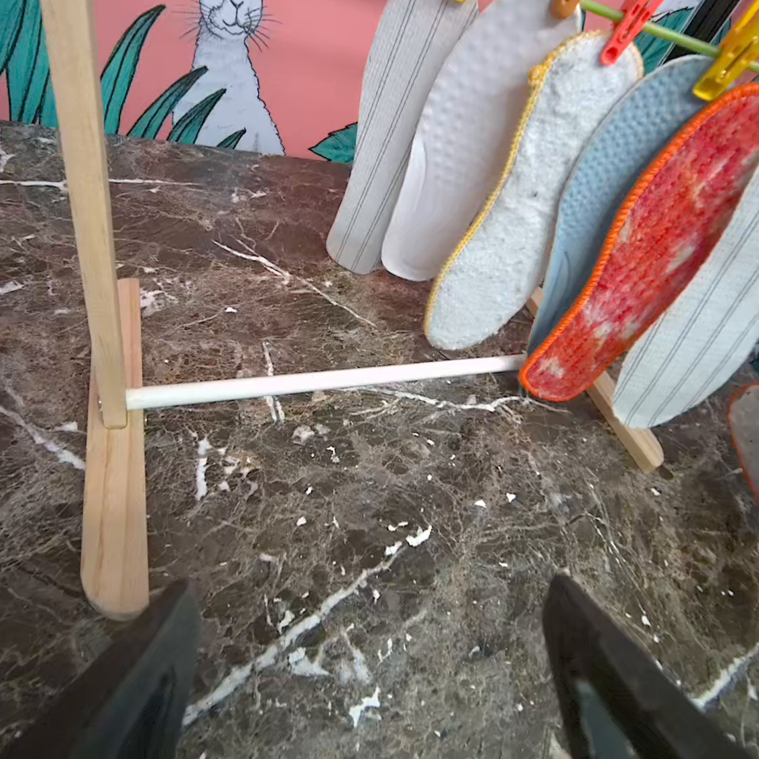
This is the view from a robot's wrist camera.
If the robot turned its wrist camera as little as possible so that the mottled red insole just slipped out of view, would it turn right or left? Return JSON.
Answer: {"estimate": "left"}
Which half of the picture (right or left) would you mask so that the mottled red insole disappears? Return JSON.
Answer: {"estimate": "right"}
